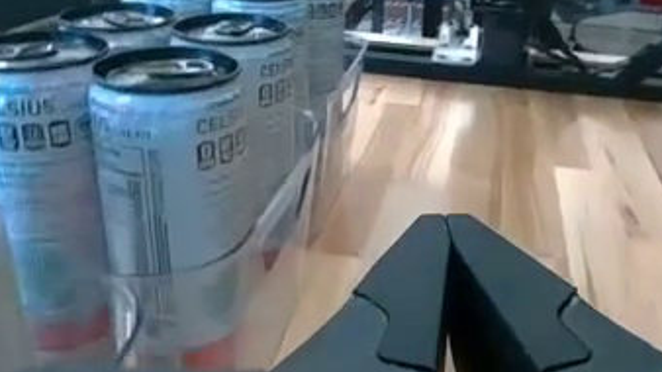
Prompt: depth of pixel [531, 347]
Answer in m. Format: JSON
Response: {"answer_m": 0.063}

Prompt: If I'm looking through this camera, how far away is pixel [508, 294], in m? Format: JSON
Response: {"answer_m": 0.075}

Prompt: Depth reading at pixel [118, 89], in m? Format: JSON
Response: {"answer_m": 0.227}

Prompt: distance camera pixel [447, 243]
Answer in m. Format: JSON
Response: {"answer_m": 0.092}

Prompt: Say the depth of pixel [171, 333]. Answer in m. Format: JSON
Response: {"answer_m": 0.253}

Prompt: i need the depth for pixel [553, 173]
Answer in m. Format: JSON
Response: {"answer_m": 0.514}

